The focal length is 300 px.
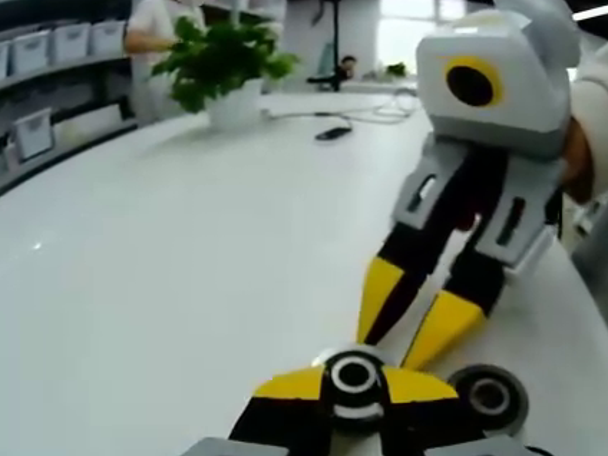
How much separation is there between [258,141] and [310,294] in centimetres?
46.8

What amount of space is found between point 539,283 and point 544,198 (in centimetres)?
11.5

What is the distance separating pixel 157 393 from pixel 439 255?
17.5 centimetres

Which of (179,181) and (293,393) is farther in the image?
(179,181)

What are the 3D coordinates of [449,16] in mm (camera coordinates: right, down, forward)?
(2213, -3479, 3646)

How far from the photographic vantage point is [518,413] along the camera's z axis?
86 millimetres

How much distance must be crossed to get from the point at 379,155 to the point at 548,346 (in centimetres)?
38.9

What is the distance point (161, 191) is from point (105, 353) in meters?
0.279

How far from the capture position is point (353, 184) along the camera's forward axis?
14.30 inches

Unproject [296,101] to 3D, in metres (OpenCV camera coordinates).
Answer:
(-0.047, -0.552, 1.252)

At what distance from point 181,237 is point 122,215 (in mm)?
126

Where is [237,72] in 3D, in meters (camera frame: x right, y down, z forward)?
(-0.161, -0.349, 0.617)

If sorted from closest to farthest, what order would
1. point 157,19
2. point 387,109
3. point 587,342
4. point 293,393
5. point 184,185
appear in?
point 293,393
point 587,342
point 184,185
point 387,109
point 157,19

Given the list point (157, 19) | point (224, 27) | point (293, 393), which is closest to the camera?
point (293, 393)

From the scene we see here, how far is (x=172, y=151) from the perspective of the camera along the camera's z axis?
60.3cm

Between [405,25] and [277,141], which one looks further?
[405,25]

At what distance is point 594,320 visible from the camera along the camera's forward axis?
0.132 metres

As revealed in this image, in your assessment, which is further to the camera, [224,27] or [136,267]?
[224,27]

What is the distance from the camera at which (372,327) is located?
14.2 cm

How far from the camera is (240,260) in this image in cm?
23.8

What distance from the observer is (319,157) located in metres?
0.473

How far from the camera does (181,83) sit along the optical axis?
0.627 metres

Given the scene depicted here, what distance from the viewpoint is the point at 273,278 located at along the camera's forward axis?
21.6 cm
